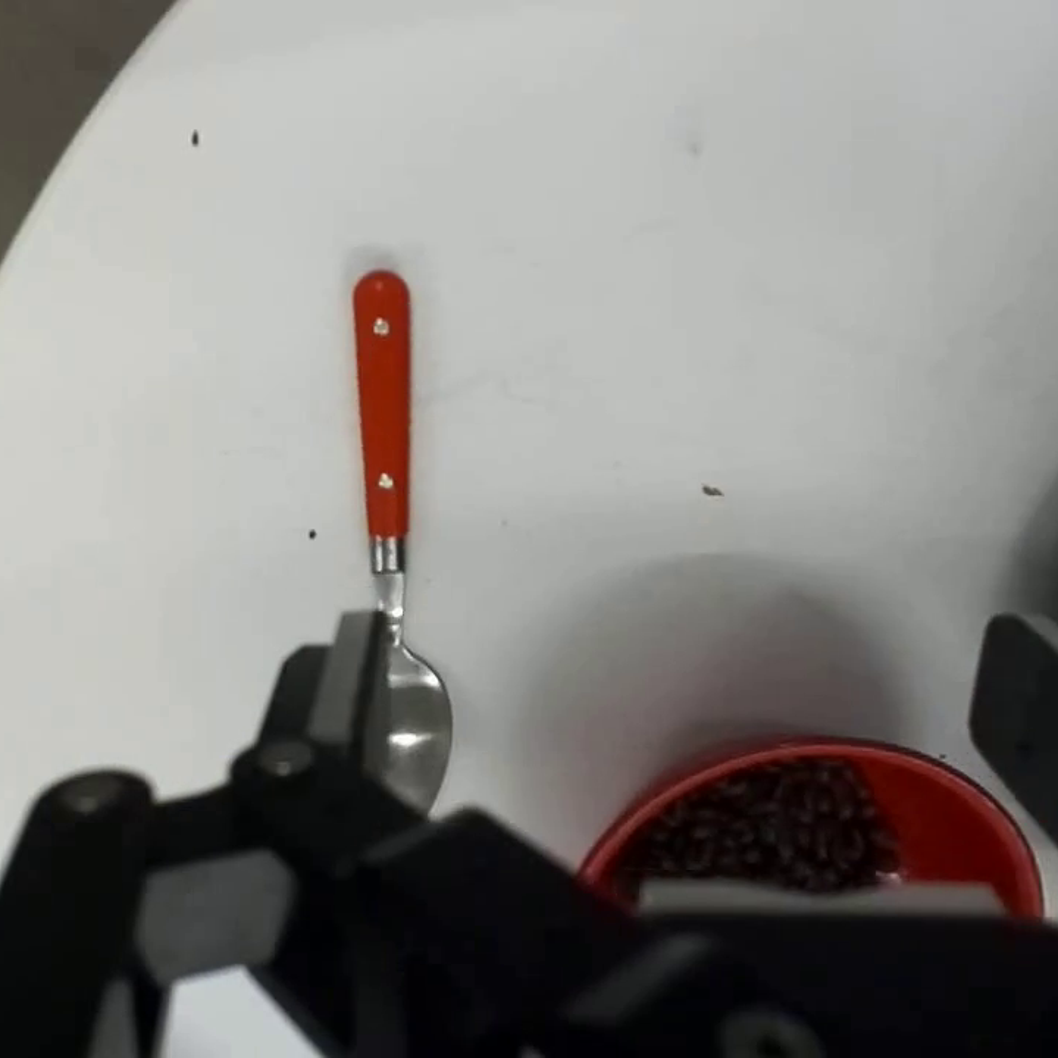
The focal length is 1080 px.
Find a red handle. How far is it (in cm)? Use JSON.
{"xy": [379, 299], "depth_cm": 32.8}
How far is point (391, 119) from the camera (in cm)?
31.7
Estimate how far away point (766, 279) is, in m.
0.34
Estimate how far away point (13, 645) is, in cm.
36.9
